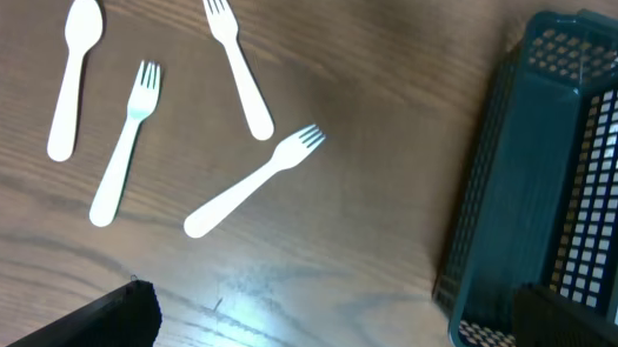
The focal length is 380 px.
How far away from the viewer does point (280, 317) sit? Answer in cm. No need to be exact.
37 centimeters from the camera.
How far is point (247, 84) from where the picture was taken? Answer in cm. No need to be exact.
Looks like 38 centimeters.
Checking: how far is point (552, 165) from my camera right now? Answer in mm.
That's 385 millimeters.
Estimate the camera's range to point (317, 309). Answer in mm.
Depth: 369 millimeters.
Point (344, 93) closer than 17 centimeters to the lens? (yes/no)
No
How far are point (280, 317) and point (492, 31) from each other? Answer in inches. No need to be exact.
They're about 15 inches apart.
